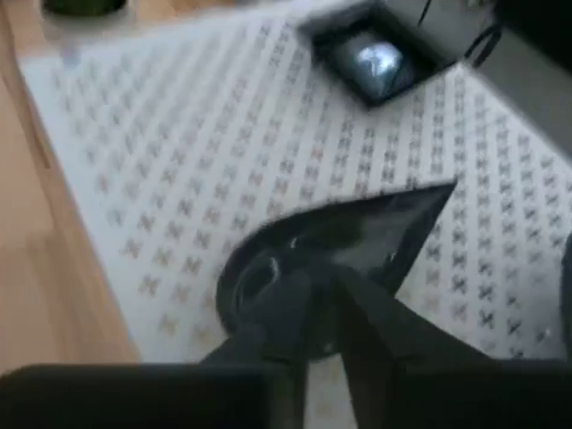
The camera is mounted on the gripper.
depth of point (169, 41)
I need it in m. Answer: Roughly 0.199 m.
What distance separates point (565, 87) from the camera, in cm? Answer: The camera is 181.9 cm from point (565, 87).
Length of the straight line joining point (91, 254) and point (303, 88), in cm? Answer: Approximately 19.6 cm.
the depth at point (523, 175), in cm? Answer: Depth: 18.5 cm.
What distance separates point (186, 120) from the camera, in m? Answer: That's 0.177 m.
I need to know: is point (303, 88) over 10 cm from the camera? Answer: Yes
